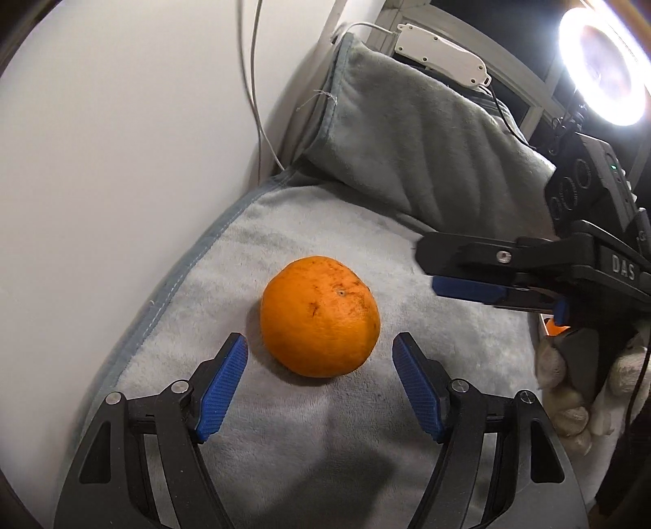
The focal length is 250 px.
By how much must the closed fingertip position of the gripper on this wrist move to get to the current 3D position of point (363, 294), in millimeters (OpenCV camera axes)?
(24, -22, 6)

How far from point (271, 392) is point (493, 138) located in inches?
13.25

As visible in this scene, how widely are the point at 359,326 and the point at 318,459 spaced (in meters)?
0.077

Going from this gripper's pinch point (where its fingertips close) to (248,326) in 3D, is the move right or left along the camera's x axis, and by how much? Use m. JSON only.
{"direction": "left", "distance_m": 0.045}

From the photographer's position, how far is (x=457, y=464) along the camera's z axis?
41mm

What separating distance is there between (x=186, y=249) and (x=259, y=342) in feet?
0.306

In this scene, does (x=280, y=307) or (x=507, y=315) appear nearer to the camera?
(x=280, y=307)

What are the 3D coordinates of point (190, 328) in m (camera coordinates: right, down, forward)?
(-0.079, 0.036, 0.134)

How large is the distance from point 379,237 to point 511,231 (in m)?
0.204

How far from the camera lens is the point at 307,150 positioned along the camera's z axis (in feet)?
0.814

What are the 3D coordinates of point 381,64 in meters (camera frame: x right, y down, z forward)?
(0.068, -0.233, 0.206)

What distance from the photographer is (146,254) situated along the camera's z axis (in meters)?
0.122

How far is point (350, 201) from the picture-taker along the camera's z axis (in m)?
0.302

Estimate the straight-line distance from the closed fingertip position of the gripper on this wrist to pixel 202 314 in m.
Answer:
0.076

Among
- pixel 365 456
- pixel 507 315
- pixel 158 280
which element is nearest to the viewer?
pixel 365 456

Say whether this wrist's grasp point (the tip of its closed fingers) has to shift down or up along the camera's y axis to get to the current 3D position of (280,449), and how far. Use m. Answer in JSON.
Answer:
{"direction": "down", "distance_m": 0.058}

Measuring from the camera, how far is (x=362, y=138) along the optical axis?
25.1cm

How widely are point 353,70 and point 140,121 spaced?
23.9 centimetres

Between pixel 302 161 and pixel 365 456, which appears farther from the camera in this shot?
pixel 302 161

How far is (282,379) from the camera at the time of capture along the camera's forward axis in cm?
13.4

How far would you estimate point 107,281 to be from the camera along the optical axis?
9.0 centimetres

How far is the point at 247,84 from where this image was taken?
0.140 meters

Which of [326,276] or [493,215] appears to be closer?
[326,276]

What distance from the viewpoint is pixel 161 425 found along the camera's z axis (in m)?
0.053

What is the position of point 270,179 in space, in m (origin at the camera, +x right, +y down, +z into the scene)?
(-0.058, -0.103, 0.267)

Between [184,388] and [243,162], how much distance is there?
0.650 ft

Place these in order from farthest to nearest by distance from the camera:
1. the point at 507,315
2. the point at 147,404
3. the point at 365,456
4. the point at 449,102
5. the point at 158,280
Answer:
the point at 507,315 > the point at 449,102 > the point at 158,280 > the point at 365,456 > the point at 147,404
